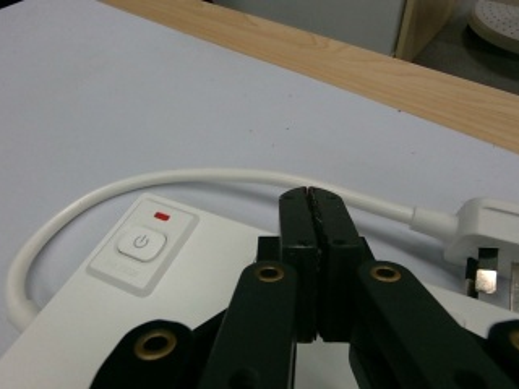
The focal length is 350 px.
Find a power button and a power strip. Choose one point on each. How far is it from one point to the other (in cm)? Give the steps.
Power button: at (141, 242), depth ≈ 13.5 cm
Power strip: at (161, 269), depth ≈ 12.8 cm
Gap in the image plane ≈ 1.3 cm
Depth gap = 13.5 - 12.8 = 0.7 cm
Straight-line distance = sqrt(gap in the image plane^2 + depth gap^2) = sqrt(1.3^2 + 0.7^2) = 1.5 cm
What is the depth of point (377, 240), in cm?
16.4
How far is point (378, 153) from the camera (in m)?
0.201
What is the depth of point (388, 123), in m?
0.216
